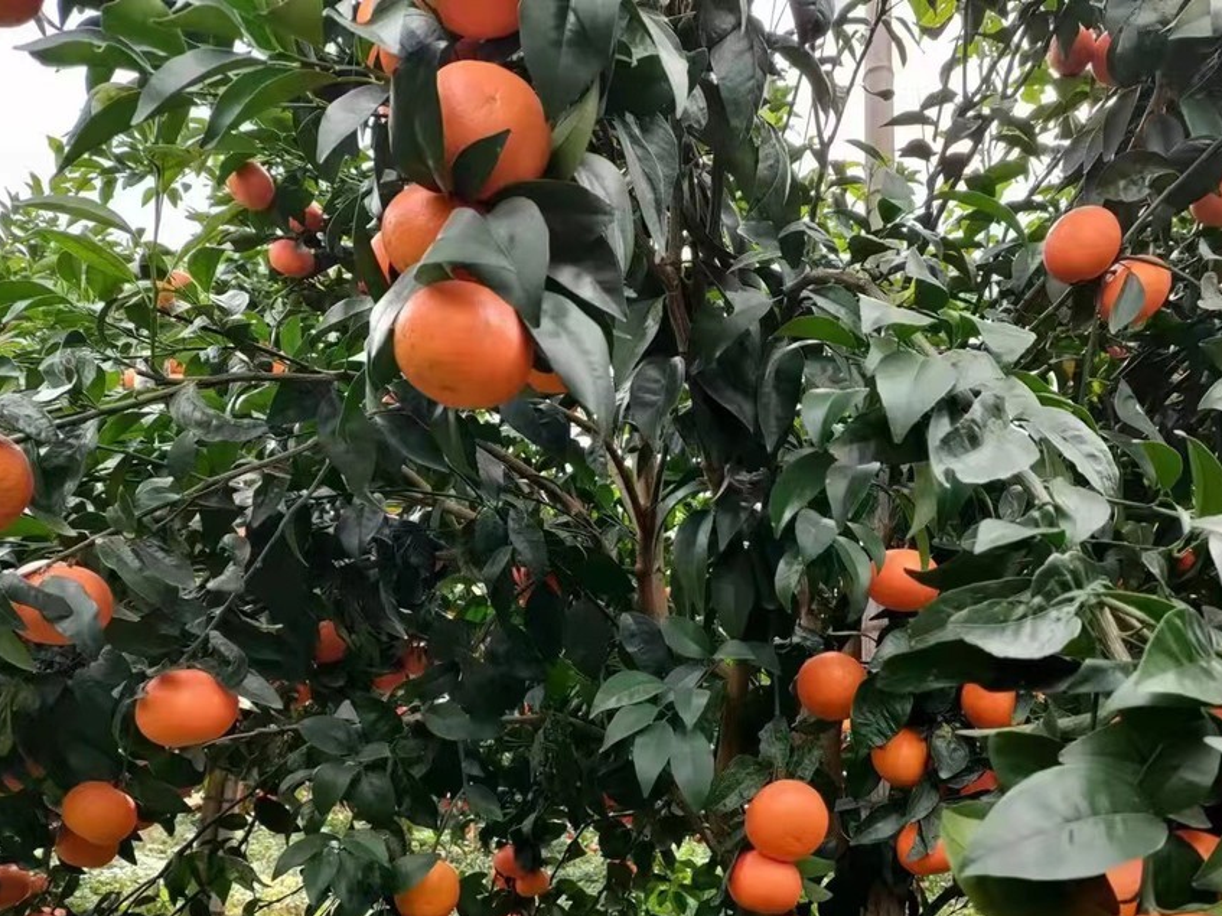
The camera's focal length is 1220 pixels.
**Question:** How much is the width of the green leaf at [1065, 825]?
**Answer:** 3.9 cm

